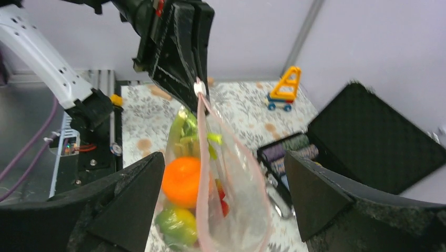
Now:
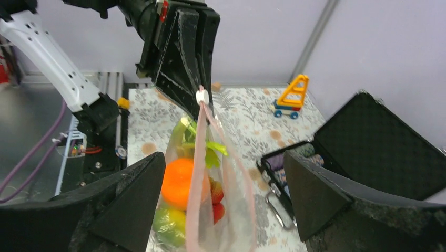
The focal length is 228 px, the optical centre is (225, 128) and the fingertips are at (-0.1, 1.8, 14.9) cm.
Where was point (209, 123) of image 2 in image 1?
[207, 115]
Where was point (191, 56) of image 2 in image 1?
[187, 50]
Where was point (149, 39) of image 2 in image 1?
[145, 33]
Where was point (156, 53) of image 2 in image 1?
[153, 48]
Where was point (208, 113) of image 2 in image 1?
[207, 104]
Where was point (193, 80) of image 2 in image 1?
[189, 72]
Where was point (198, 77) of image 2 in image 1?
[194, 70]
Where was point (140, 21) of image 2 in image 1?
[135, 16]
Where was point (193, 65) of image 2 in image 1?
[189, 59]
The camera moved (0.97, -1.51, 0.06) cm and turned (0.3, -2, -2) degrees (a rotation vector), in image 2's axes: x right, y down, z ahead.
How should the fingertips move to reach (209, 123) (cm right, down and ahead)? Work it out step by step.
Match in image 1: (207, 115)
Lens distortion: small
Corrected for the turn = (207, 115) rotated by (-0.3, 2, 2) degrees = (215, 116)
Shift in y = 116 − 123 = -7 px, too small to triangulate
Estimated depth ≈ 24.9 cm
Right of the camera = (x − centre x) × depth / focal length = (209 − 225) × 24.9 / 228 = -1.7 cm
Down from the camera = (y − centre y) × depth / focal length = (123 − 128) × 24.9 / 228 = -0.5 cm
From the fingertips = (right, down, depth) − fingertips = (-1.7, -0.5, 24.9) − (-0.1, 1.8, 14.9) = (-1.6, -2.3, 10.0) cm
Between the fingers? no
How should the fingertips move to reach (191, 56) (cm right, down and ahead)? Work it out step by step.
Match in image 1: (187, 50)
Lens distortion: small
Corrected for the turn = (187, 50) rotated by (-0.3, 2, 2) degrees = (198, 51)
Shift in x = 198 − 191 = 7 px, too small to triangulate
Estimated depth ≈ 24.2 cm
Right of the camera = (x − centre x) × depth / focal length = (191 − 225) × 24.2 / 228 = -3.6 cm
Down from the camera = (y − centre y) × depth / focal length = (56 − 128) × 24.2 / 228 = -7.6 cm
From the fingertips = (right, down, depth) − fingertips = (-3.6, -7.6, 24.2) − (-0.1, 1.8, 14.9) = (-3.5, -9.4, 9.3) cm
Between the fingers? no
